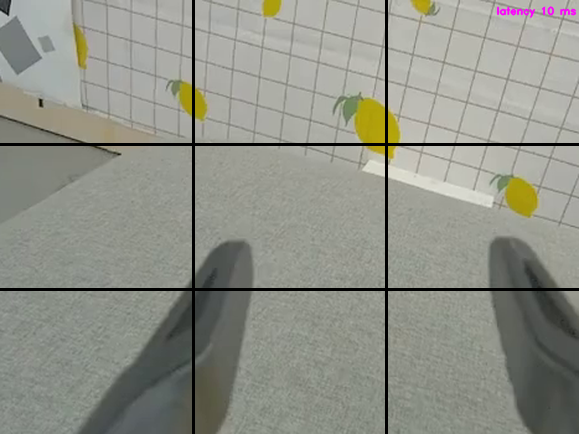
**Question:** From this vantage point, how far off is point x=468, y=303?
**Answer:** about 0.343 m

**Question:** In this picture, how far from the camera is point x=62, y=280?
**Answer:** about 0.340 m

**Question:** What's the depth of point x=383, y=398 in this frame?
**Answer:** about 0.278 m

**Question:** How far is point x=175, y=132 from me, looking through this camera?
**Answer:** about 1.143 m

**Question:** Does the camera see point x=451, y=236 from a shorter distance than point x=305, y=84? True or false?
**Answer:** true

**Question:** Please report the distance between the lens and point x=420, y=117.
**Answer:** about 0.946 m

